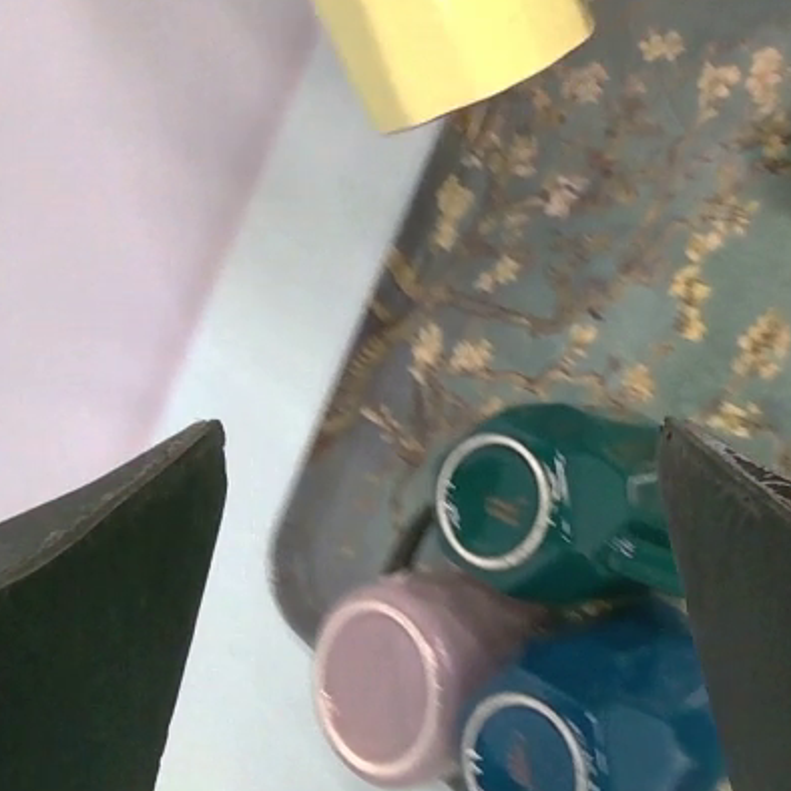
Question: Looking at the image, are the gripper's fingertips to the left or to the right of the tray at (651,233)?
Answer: left

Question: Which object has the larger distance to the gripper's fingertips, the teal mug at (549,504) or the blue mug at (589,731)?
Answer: the blue mug

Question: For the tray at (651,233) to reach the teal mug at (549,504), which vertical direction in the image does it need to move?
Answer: down

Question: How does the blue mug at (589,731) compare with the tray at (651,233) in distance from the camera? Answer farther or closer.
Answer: closer

